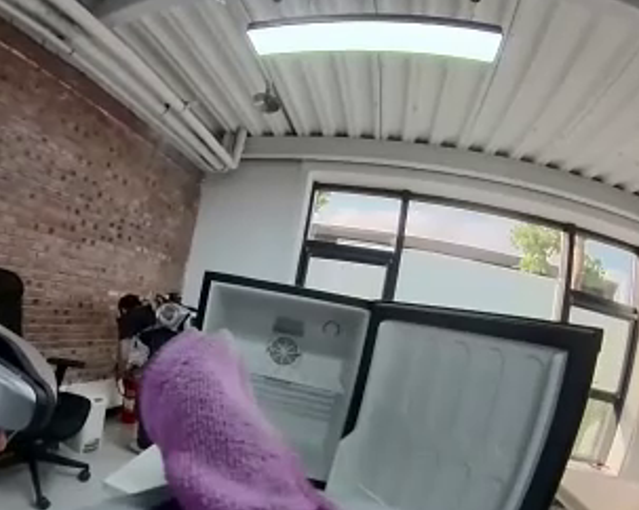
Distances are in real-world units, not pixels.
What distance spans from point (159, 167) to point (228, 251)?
3.296 ft

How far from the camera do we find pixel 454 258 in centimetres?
301.0

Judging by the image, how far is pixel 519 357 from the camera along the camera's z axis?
398mm

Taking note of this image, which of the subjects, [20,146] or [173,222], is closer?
[20,146]

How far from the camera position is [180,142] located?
2.488m

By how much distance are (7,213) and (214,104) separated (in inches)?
72.51

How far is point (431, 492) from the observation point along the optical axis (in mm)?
406

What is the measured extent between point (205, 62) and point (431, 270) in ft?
8.141

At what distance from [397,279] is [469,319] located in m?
2.610

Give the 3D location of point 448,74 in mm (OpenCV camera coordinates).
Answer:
(830, -1141, 1994)

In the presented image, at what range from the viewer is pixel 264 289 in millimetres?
662

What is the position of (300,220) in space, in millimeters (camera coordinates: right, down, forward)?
(-168, -321, 3006)

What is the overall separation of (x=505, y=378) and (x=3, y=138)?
2.111 metres

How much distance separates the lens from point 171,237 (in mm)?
2708

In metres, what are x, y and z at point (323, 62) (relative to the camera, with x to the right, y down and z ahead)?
(0.070, -1.263, 2.070)

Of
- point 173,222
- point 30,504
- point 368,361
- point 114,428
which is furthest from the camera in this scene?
point 173,222

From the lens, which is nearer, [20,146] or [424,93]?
[20,146]

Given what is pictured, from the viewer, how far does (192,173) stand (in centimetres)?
296.1

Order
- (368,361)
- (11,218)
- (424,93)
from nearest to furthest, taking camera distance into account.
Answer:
1. (368,361)
2. (11,218)
3. (424,93)

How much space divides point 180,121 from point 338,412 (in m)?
2.322

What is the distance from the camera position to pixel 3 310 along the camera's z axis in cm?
101.7

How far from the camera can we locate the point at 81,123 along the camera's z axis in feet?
5.389

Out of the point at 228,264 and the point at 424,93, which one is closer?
the point at 424,93
